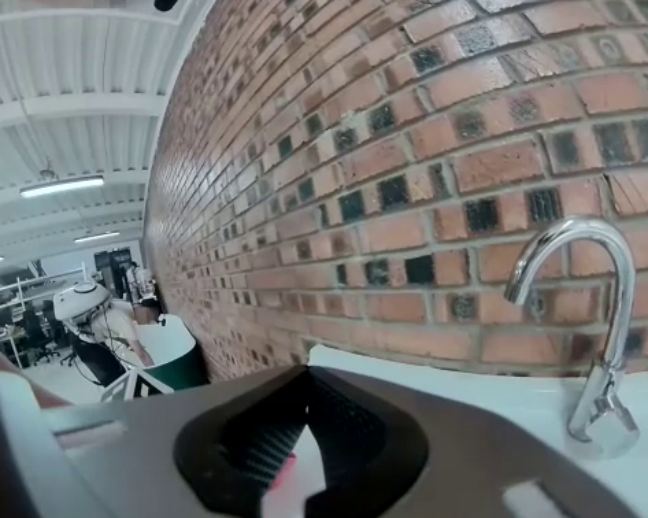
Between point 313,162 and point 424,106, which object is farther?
point 313,162

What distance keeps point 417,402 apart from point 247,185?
2.039ft

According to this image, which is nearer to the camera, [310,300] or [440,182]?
[440,182]

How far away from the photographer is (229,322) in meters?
0.865

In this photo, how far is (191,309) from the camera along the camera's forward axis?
141.6 cm

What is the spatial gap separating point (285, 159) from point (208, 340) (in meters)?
1.306

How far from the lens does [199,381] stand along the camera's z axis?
4.531 ft

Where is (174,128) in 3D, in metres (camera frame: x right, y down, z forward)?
(-1.002, -0.915, 1.081)

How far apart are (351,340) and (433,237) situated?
260 mm

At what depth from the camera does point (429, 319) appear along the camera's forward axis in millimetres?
302

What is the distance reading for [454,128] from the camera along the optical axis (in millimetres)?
230

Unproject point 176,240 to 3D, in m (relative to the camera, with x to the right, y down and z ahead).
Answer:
(-1.128, -0.151, 1.359)

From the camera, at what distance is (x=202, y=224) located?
0.883 m

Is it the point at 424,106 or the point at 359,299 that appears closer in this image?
the point at 424,106

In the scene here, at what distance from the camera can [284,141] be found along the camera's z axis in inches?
17.09

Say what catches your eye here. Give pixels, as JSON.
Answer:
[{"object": "faucet", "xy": [624, 296]}]

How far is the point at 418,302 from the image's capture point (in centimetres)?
31.1

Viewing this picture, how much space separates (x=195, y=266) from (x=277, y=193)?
2.992 ft
